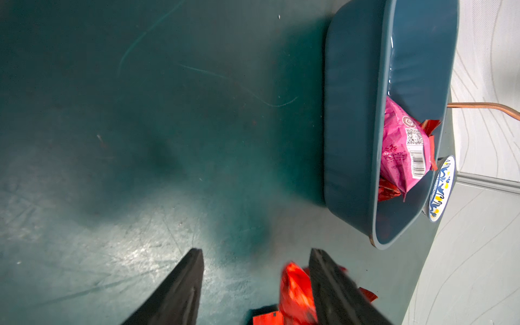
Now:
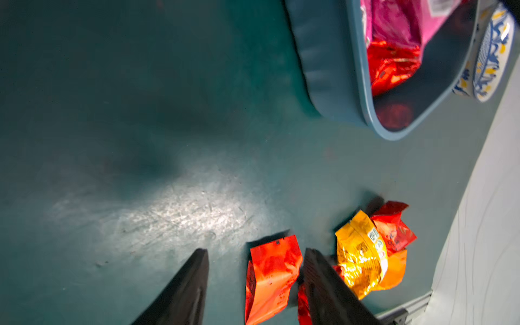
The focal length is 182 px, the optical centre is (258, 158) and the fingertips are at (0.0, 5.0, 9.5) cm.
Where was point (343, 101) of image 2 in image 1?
[356, 212]
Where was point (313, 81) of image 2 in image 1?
[331, 182]
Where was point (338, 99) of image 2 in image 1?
[351, 208]
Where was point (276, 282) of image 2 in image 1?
out of view
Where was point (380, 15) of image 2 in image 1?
[383, 163]
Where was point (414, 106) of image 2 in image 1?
[394, 222]
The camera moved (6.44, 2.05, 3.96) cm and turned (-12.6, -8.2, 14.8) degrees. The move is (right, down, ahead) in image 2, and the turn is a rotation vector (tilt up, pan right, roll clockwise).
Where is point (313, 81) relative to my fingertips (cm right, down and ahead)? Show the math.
Same point in image 1: (331, 182)
Lens distortion: small
With the camera's turn undone = (331, 182) rotated by (12.6, 8.2, -14.8) degrees = (363, 118)
Disparity in x = 363 - 313 = 50 px
Pixels from centre = 363 - 258 = 105 px
Depth = (focal length · move right - pixels from centre · move ahead) / disparity = (182 · 6.44 - 105 · 3.96) / 50 = (1172.08 - 415.8) / 50 = 756.28 / 50 = 15.1 cm
Right of the camera ≈ 4.6 cm
Down from the camera ≈ -6.0 cm
From the fingertips = (right, down, depth) - fingertips = (4.6, -6.0, 15.1) - (0.0, 5.0, 9.5) = (4.6, -11.0, 5.6) cm
Would the fingertips close on that exact spot? no
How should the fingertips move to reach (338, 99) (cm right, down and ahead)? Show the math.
Same point in image 1: (351, 208)
Lens distortion: small
With the camera's turn undone = (351, 208) rotated by (12.6, 8.2, -14.8) degrees = (389, 139)
Disparity in x = 389 - 338 = 51 px
Pixels from centre = 389 - 258 = 131 px
Depth = (focal length · move right - pixels from centre · move ahead) / disparity = (182 · 6.44 - 131 · 3.96) / 51 = (1172.08 - 518.76) / 51 = 653.32 / 51 = 12.8 cm
Right of the camera ≈ 5.7 cm
Down from the camera ≈ -3.9 cm
From the fingertips = (right, down, depth) - fingertips = (5.7, -3.9, 12.8) - (0.0, 5.0, 9.5) = (5.7, -8.9, 3.3) cm
Would the fingertips close on that exact spot? no
